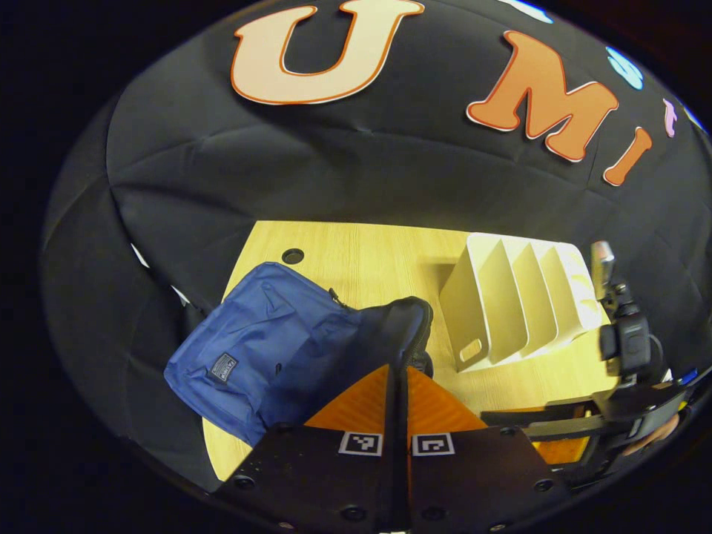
The depth of pixel (303, 351) is 13 in.
Pixel (273, 208) sits 24 in from the camera.
A straight line from pixel (410, 193) to pixel (581, 268) would be 19 in long.
A string stretched from pixel (273, 208) to pixel (203, 259) would measure 13 in.
From where the picture was taken, pixel (203, 259) is about 26 in away.
The estimated distance from pixel (383, 225) to pixel (303, 351) is 19 in.
Measured from the camera, pixel (410, 193) is 22 in away.
In terms of distance to the camera, between pixel (581, 268) and pixel (383, 225) the larger belongs to pixel (383, 225).
